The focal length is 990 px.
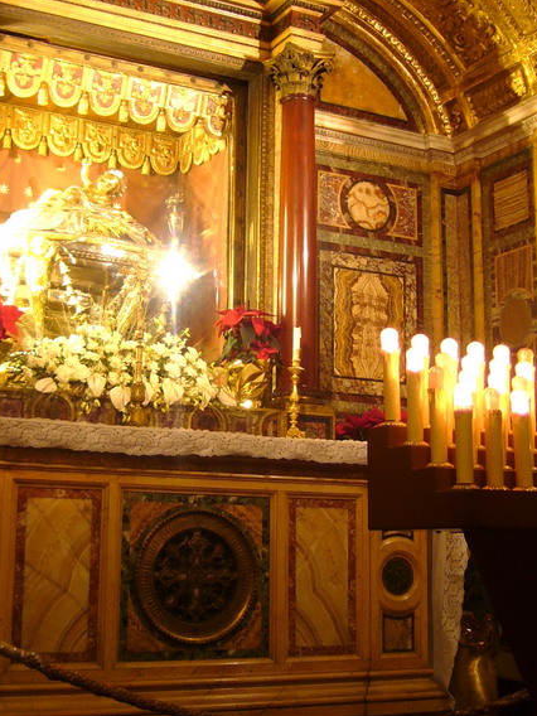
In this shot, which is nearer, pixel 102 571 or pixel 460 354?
pixel 102 571

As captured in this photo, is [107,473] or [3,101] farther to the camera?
[3,101]

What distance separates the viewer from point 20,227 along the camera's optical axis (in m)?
6.62

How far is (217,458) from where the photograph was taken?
494 centimetres

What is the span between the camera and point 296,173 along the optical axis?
7155mm

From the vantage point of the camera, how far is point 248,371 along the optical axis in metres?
6.77

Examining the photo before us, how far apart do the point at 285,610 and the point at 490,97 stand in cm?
518

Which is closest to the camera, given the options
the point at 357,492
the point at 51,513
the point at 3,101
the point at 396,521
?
the point at 396,521

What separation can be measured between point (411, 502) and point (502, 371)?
46 centimetres

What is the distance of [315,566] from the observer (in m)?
5.11

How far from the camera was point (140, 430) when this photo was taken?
4711 mm

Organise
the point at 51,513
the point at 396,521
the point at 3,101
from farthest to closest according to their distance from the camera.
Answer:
the point at 3,101 > the point at 51,513 > the point at 396,521

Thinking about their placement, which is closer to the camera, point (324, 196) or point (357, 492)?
point (357, 492)

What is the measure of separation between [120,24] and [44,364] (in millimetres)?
2893

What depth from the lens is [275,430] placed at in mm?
6467

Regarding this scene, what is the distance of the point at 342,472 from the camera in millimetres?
5287

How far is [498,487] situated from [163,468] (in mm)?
2700

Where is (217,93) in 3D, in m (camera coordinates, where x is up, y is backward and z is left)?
(2.01, -7.54, 0.39)

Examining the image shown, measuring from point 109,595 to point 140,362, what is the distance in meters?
1.46

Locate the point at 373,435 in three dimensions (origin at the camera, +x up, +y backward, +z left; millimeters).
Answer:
(-188, -2437, -254)

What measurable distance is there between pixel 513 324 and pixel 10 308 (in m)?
4.09

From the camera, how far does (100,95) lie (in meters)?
7.22

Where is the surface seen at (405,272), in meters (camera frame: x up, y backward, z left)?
(0.69, -8.18, -1.11)
